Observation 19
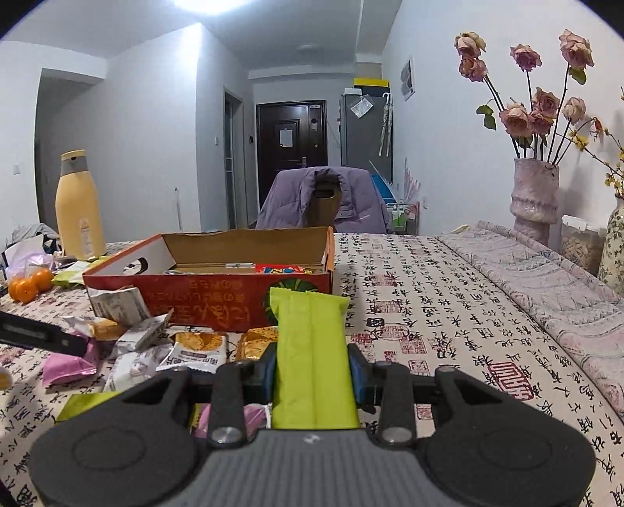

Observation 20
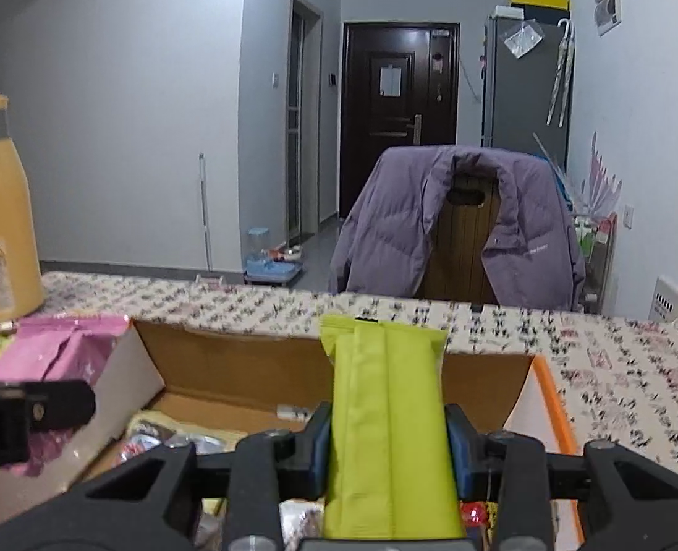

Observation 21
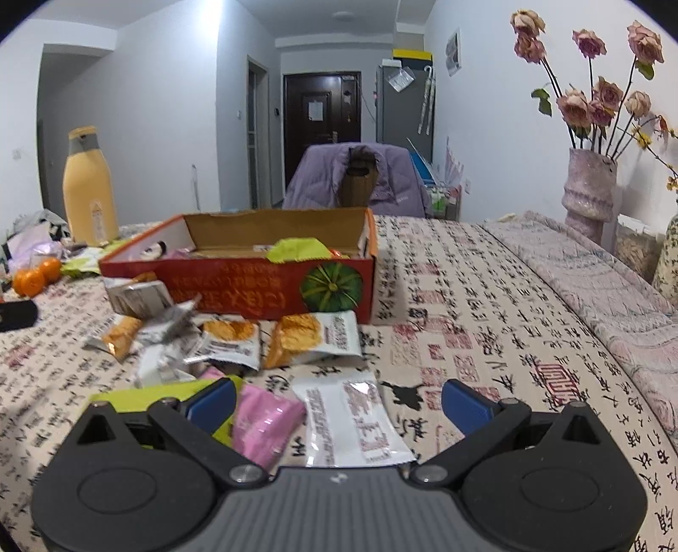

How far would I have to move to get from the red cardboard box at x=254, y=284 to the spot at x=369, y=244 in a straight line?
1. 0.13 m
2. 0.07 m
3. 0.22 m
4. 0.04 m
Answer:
1
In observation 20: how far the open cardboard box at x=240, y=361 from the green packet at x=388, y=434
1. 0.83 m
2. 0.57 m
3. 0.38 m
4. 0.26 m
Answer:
4
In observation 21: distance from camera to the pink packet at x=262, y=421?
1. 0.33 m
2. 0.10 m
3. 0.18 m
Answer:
3
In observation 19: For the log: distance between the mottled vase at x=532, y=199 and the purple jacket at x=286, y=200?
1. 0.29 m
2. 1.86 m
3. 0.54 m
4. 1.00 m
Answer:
4
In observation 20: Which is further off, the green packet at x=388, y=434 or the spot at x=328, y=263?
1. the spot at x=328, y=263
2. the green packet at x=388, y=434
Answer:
1
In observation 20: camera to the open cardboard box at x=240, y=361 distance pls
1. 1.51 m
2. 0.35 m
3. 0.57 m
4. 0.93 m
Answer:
2
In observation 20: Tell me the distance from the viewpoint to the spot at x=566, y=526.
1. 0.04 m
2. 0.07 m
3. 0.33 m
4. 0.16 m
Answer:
4
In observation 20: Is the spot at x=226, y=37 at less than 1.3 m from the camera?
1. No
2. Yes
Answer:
1
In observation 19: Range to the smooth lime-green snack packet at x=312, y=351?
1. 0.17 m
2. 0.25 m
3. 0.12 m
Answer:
3
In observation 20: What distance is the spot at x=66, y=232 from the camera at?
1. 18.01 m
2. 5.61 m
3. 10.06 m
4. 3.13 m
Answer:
4
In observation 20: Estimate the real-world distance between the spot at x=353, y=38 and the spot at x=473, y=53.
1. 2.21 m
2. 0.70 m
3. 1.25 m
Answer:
3
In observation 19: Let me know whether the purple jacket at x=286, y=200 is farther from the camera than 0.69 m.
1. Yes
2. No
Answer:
1
